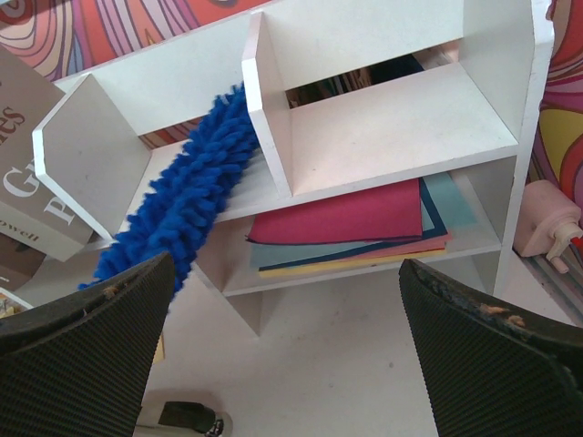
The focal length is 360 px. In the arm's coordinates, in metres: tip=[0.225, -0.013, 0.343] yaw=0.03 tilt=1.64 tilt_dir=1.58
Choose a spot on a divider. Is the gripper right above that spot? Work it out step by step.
Divider: at (263, 110)
Spot straight below the gripper: below the picture
Error right in the picture ≈ -0.021 m
Error up in the picture ≈ 0.142 m
Picture right, in the arm's axes = (cos(yaw), sin(yaw)) = (cos(0.03), sin(0.03)) = (1.000, 0.030)
Picture up, in the arm's axes = (-sin(yaw), cos(yaw)) = (-0.030, 1.000)
Move = error right * picture right + error up * picture up = -0.021 * (1.000, 0.030) + 0.142 * (-0.030, 1.000) = (-0.025, 0.141) m
New position = tip + move = (0.225, -0.013) + (-0.025, 0.141) = (0.200, 0.128) m
Length of the move = sqrt((-0.025)^2 + 0.141^2) = 0.143 m
Lined up (within 0.02 m)? 0.143 >= 0.02, so no
